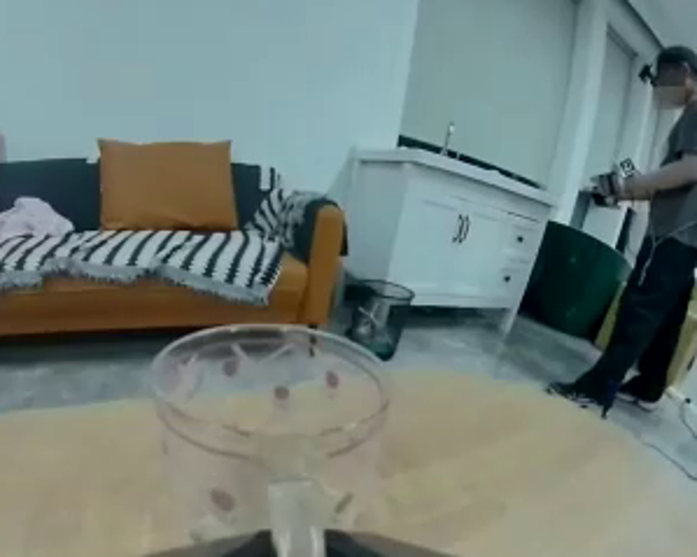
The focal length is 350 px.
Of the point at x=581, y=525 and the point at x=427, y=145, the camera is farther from the point at x=427, y=145.
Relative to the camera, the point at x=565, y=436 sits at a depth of 0.27 meters.
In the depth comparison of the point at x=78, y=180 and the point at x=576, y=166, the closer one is the point at x=78, y=180.
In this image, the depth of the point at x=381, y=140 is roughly 1.83 meters.
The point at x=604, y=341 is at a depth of 2.09 meters.
